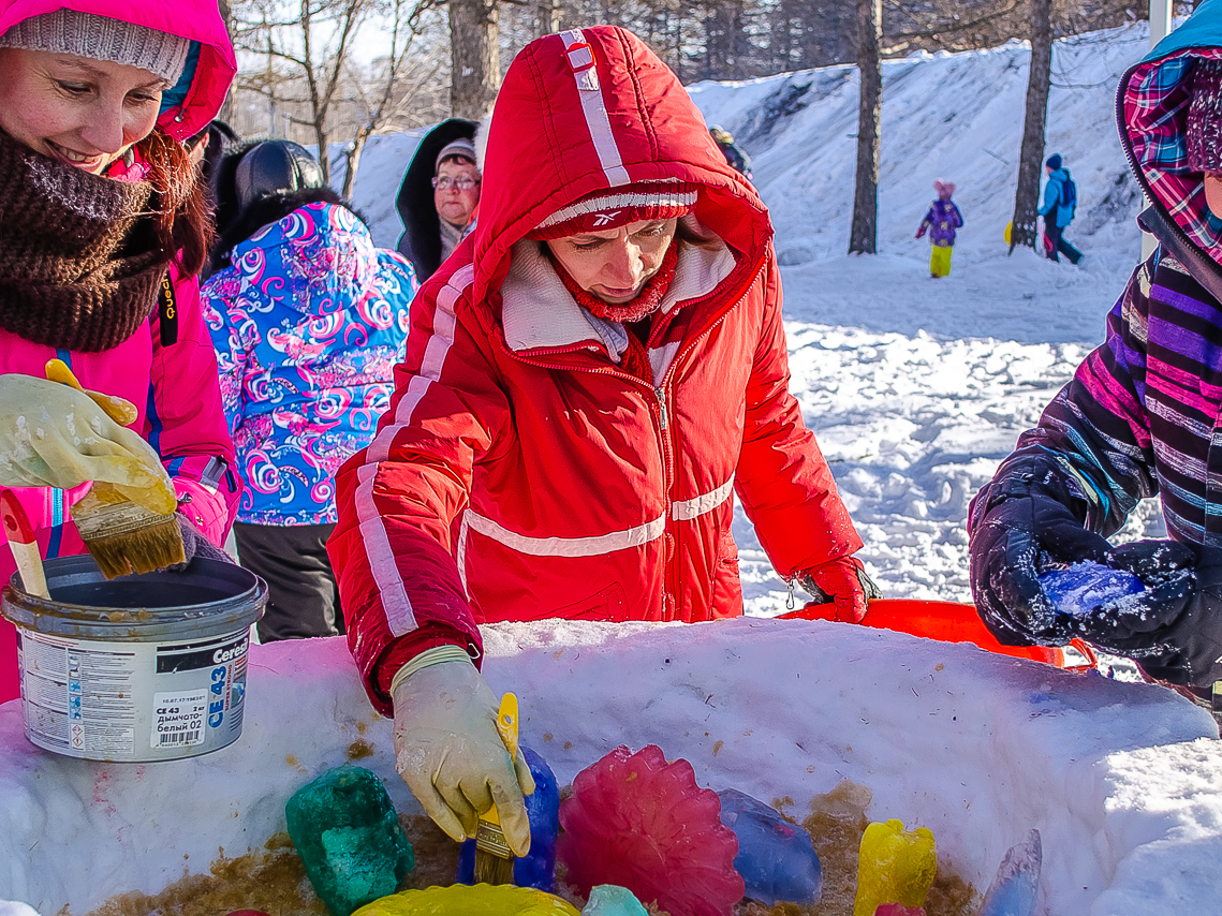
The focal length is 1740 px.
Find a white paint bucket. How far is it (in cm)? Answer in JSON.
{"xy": [133, 660], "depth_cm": 139.8}
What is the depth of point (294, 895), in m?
1.648
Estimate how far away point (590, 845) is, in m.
1.618
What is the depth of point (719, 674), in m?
1.822
